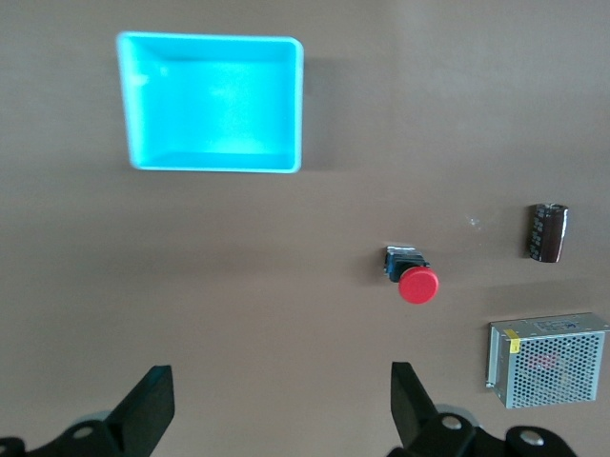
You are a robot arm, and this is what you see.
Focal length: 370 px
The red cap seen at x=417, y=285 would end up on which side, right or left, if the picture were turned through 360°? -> Right.
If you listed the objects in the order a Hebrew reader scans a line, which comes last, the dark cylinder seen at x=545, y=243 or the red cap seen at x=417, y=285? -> The red cap.
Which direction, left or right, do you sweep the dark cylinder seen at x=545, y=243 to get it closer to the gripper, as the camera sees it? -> Left.
